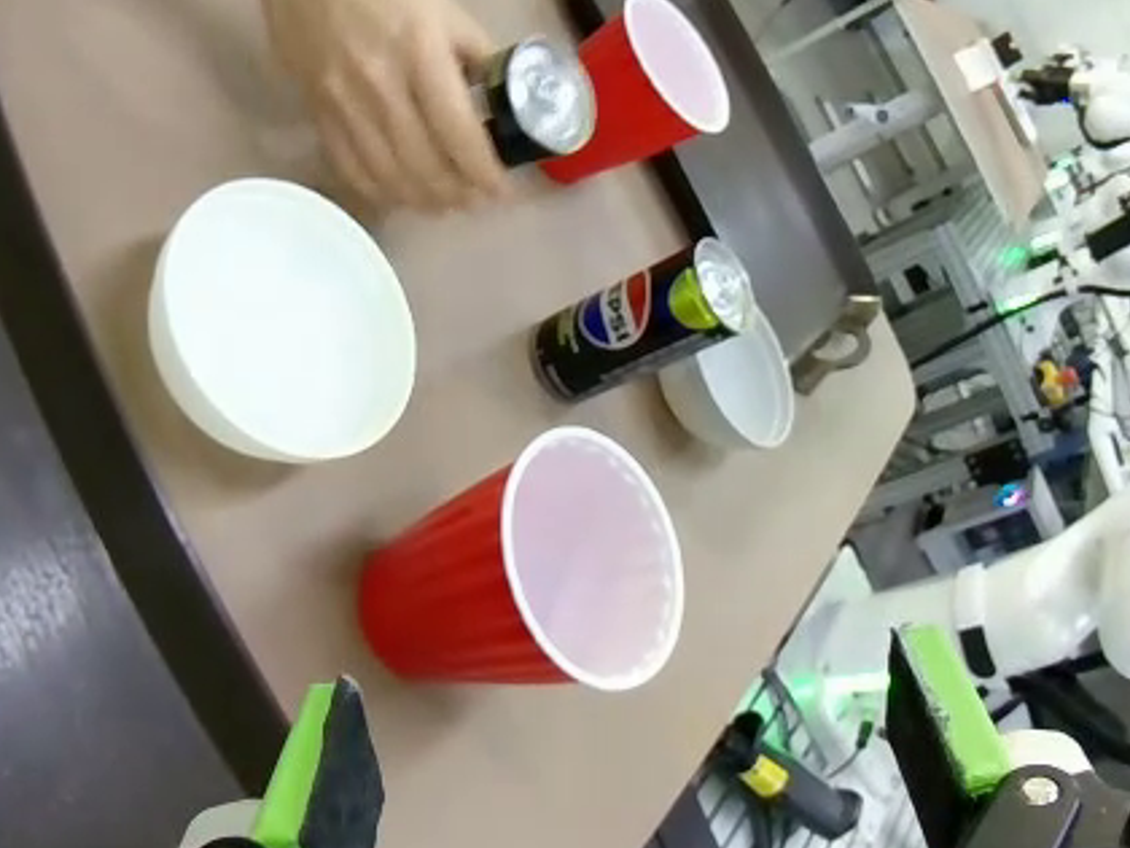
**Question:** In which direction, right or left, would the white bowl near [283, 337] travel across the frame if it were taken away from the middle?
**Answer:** left

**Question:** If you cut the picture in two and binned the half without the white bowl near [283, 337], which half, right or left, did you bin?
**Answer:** right

